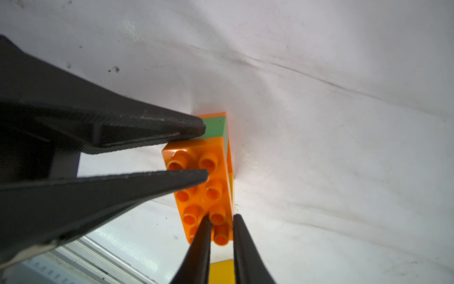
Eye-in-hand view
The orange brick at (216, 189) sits 29 millimeters from the gripper's fingertips.
